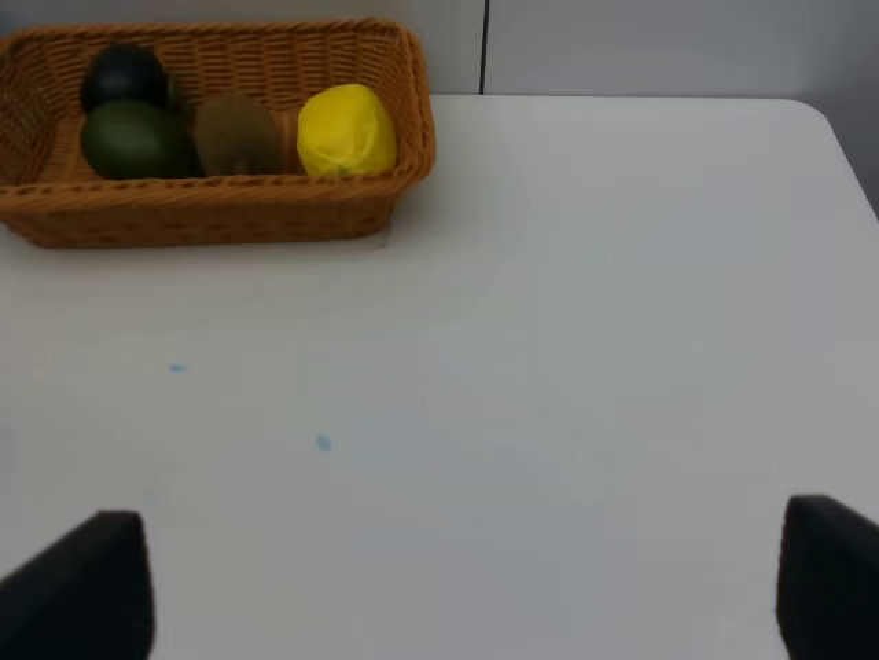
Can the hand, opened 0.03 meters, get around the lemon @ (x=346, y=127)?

Nope.

